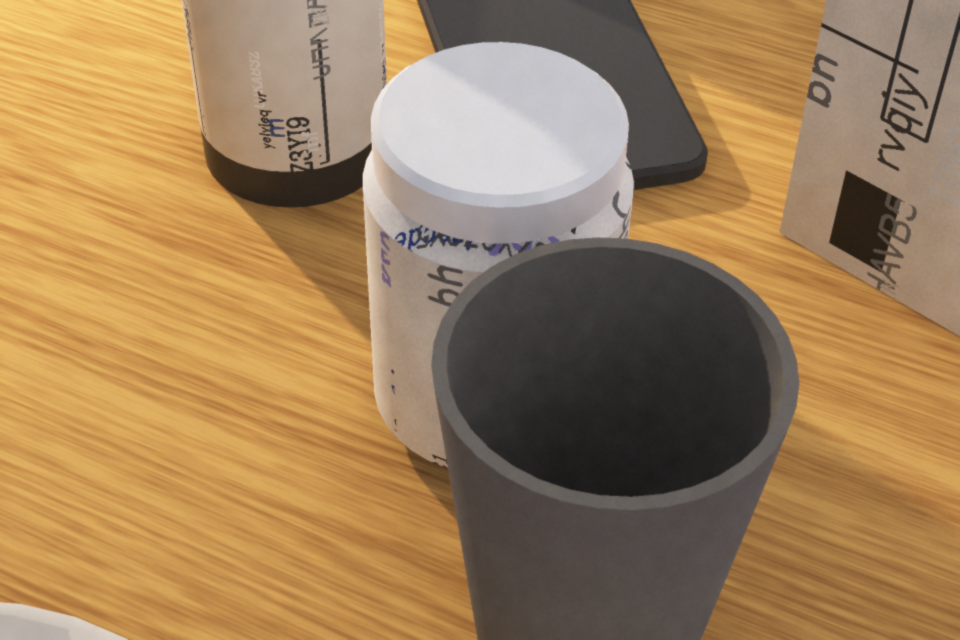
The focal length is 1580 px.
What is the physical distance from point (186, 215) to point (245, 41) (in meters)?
0.068

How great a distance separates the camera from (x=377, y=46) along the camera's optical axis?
478 mm

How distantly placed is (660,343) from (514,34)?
228mm

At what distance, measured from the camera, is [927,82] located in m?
0.420

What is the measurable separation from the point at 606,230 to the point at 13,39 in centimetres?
28.0

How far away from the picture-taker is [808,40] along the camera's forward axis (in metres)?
0.563

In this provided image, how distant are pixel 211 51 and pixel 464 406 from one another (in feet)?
0.585

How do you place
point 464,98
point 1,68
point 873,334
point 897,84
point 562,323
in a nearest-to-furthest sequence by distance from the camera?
point 562,323
point 464,98
point 897,84
point 873,334
point 1,68

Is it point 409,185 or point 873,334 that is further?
point 873,334

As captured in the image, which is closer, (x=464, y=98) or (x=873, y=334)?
(x=464, y=98)

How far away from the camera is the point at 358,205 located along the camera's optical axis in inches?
19.64

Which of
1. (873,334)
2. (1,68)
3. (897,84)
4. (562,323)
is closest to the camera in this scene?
(562,323)

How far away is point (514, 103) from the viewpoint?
374mm

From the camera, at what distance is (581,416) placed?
36.7cm

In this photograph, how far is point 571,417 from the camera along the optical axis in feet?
1.202

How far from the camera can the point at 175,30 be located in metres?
0.562

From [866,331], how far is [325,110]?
174 millimetres

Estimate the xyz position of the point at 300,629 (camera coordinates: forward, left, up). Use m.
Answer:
(0.390, 0.044, -0.077)

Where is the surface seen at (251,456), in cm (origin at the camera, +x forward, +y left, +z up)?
(42.8, 6.2, -3.7)

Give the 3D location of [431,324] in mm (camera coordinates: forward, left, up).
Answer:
(381, 12, -1)

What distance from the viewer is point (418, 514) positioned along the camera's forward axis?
415 mm

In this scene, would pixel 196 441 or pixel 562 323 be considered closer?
pixel 562 323

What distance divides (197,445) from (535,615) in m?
0.139
